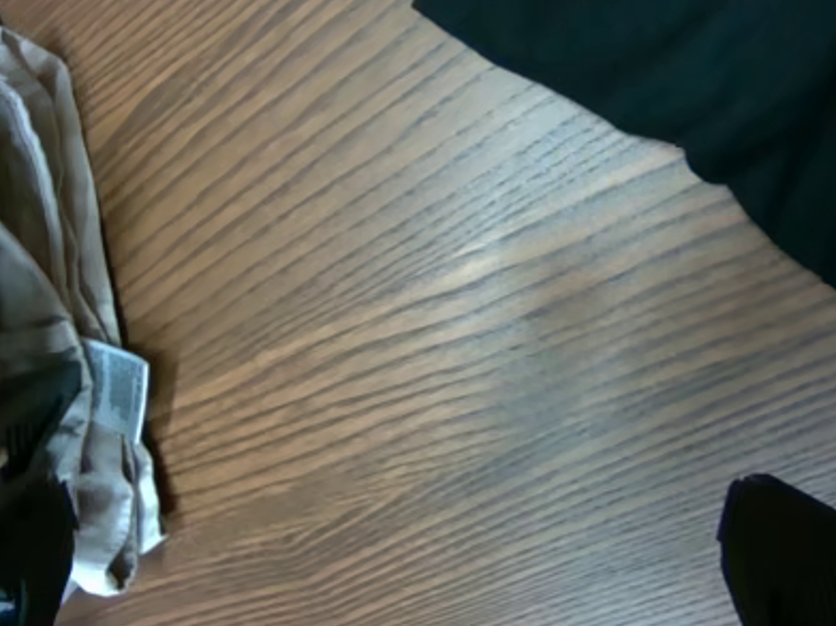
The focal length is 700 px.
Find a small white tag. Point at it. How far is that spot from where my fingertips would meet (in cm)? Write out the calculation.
Where the fingertips would meet: pixel (394, 510), depth ≈ 9.5 cm
Small white tag: pixel (118, 368), depth ≈ 29.8 cm
Forward = object depth - fingertip depth = 29.8 - 9.5 = 20.3 cm
Right of the fingertips ≈ -11.9 cm
Down from the fingertips ≈ 1.4 cm
Straight-line distance = √(forward² + right² + down²) = √(20.3² + (-11.9)² + 1.4²) = 23.6 cm
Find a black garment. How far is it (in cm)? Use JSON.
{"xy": [809, 24], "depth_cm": 19.6}
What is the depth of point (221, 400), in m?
0.296
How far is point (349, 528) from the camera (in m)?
0.281
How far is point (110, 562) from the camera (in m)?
0.308
